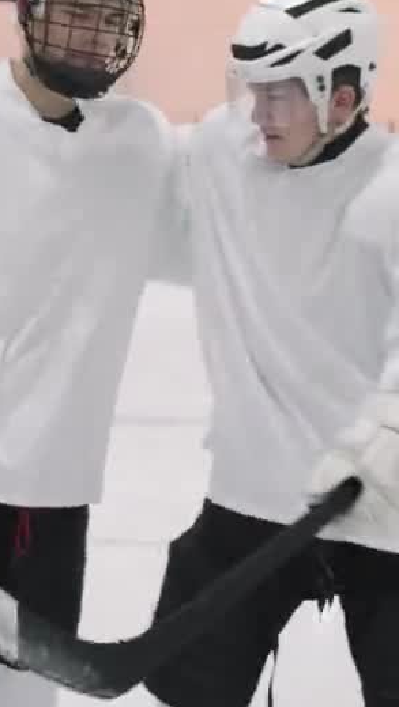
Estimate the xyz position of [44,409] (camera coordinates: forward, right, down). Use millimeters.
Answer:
(1482, -156, 57)

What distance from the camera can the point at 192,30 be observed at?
420 inches

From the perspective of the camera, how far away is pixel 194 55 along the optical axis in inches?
423

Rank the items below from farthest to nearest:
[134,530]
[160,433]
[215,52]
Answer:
[215,52] > [160,433] > [134,530]

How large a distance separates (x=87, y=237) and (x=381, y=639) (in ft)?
1.67

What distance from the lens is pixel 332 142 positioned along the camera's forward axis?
149 cm

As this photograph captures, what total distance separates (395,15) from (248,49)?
32.0 ft

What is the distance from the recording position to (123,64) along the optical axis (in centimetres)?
148

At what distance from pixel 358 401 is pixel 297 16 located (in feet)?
1.27

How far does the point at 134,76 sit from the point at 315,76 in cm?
942

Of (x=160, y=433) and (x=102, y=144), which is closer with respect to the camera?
(x=102, y=144)

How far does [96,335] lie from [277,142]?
0.27 metres

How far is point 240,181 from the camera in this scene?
4.96 ft

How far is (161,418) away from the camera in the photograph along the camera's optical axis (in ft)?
12.6

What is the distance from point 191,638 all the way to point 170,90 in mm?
9756

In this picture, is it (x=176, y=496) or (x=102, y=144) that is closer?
(x=102, y=144)

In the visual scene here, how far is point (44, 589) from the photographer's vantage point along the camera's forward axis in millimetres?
1532

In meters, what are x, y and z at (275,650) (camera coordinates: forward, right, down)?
(1.61, 0.08, 0.32)

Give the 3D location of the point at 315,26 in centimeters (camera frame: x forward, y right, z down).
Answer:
(145, 11, -32)

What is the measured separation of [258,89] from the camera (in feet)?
4.82

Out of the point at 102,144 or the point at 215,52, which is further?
the point at 215,52

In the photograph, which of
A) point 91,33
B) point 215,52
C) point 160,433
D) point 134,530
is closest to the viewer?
point 91,33

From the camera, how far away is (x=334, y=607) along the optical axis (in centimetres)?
248
